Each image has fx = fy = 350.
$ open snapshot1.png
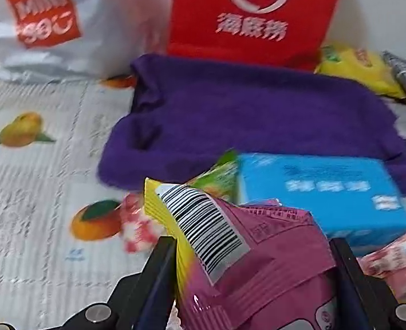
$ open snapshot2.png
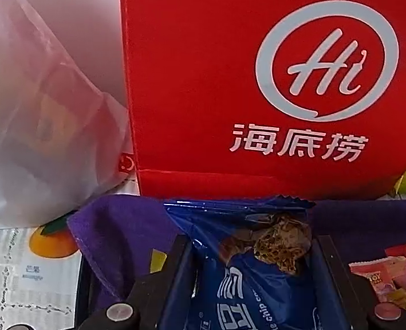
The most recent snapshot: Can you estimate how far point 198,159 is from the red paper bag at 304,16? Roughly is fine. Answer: 0.12 meters
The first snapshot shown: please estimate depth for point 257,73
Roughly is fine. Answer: 0.49 meters
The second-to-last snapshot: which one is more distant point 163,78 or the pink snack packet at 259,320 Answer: Point 163,78
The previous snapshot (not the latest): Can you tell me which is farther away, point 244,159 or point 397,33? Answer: Point 397,33
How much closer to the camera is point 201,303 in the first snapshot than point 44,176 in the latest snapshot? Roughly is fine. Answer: 0.12 meters
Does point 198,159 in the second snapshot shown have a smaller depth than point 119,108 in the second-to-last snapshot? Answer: Yep
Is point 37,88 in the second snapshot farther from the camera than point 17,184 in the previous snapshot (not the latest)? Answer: Nope
